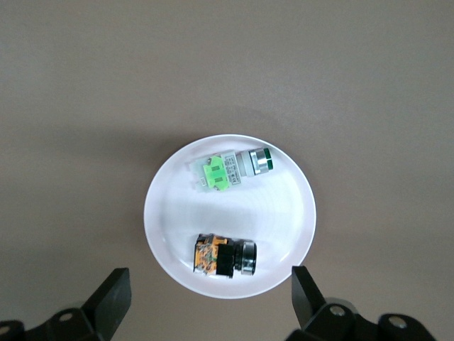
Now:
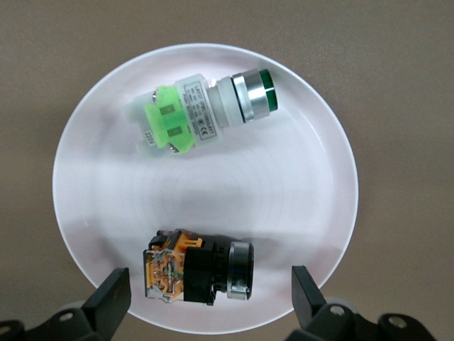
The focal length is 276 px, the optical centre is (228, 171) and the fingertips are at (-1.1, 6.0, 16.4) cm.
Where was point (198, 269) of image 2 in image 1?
[225, 256]
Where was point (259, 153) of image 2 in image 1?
[262, 191]
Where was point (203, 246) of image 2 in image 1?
[227, 243]
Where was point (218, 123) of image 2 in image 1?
[241, 175]
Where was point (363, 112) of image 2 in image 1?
[320, 170]
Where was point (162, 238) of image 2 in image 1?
[203, 238]
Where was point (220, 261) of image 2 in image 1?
[238, 252]
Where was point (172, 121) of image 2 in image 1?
[217, 174]
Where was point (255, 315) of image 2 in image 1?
[256, 286]
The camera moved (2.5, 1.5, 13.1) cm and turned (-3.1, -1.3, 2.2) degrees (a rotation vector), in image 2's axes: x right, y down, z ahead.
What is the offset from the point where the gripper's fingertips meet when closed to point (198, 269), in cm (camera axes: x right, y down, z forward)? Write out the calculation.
Same point in image 1: (225, 256)
Lens distortion: small
Without the rotation = (225, 256) rotated by (3.1, 1.3, -2.2) degrees = (234, 240)
Shift in x = 234 - 198 = 36 px
Pixels from centre = 234 - 228 = 6 px
Depth = (focal length * move right - pixels from centre * move ahead) / shift = (276 * 2.5 - 6 * 13.1) / 36 = (690 - 78.6) / 36 = 611.4 / 36 = 17.0 cm
Right of the camera = (x - centre x) * depth / focal length = (198 - 228) * 17.0 / 276 = -1.8 cm
Down from the camera = (y - centre y) * depth / focal length = (269 - 171) * 17.0 / 276 = 6.0 cm
From the fingertips = (right, down, depth) - fingertips = (-1.8, 6.0, 17.0) - (-1.1, 6.0, 16.4) = (-0.7, 0.0, 0.6) cm
Between the fingers? maybe
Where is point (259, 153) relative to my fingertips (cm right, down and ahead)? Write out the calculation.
Same point in image 1: (262, 191)
Lens distortion: small
Without the rotation = (262, 191) rotated by (3.1, 1.3, -2.2) degrees = (269, 175)
Shift in y = 175 - 153 = 22 px
Pixels from centre = 175 - 171 = 4 px
Depth = (focal length * move down - pixels from centre * move ahead) / shift = (276 * 1.5 - 4 * 13.1) / 22 = (414 - 52.4) / 22 = 361.6 / 22 = 16.4 cm
Right of the camera = (x - centre x) * depth / focal length = (259 - 228) * 16.4 / 276 = 1.8 cm
Down from the camera = (y - centre y) * depth / focal length = (153 - 171) * 16.4 / 276 = -1.1 cm
From the fingertips = (right, down, depth) - fingertips = (1.8, -1.1, 16.4) - (-1.1, 6.0, 16.4) = (2.9, -7.1, 0.0) cm
Between the fingers? no
